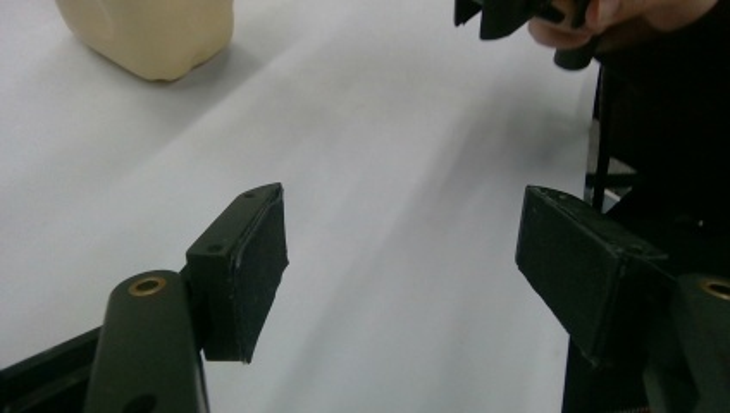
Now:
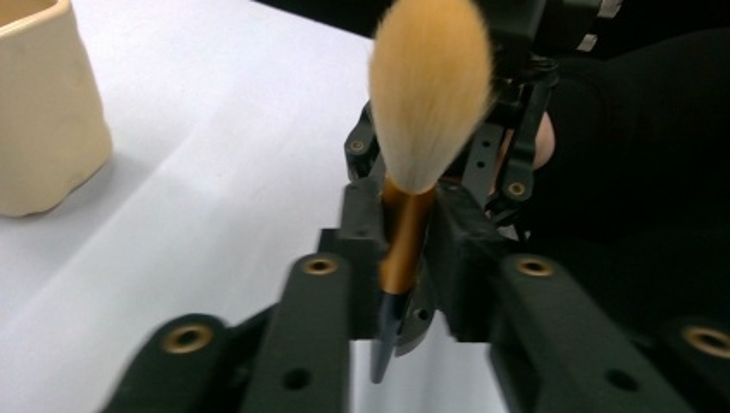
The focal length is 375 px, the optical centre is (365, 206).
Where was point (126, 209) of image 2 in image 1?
[237, 95]
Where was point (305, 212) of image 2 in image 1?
[399, 138]
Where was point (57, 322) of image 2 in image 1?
[173, 181]
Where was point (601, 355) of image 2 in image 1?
on the gripper
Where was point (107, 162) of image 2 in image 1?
[224, 49]
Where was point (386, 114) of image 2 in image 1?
moved
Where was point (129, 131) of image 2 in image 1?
[246, 23]
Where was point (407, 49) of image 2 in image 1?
moved
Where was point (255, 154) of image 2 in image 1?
[359, 71]
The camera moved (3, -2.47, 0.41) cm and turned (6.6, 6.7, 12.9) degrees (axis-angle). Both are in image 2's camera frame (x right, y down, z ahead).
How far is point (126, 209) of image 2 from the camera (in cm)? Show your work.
In image 1: (237, 95)
Lens distortion: small
Corrected for the turn = (237, 95) rotated by (-6.6, -6.7, -12.9) degrees = (172, 173)
Disparity in x = 172 - 126 = 46 px
Pixels from centre = 172 - 365 = -193 px
Depth = (focal length · move right - pixels from centre · move ahead) / disparity = (375 · 3 - (-193) · 0.41) / 46 = (1125 - (-79.13)) / 46 = 1204.13 / 46 = 26.2 cm
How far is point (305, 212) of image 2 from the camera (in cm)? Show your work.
In image 1: (399, 138)
Lens distortion: small
Corrected for the turn = (399, 138) rotated by (-6.6, -6.7, -12.9) degrees = (344, 181)
Disparity in x = 344 - 305 = 39 px
Pixels from centre = 344 - 365 = -21 px
Depth = (focal length · move right - pixels from centre · move ahead) / disparity = (375 · 3 - (-21) · 0.41) / 39 = (1125 - (-8.61)) / 39 = 1133.61 / 39 = 29.1 cm
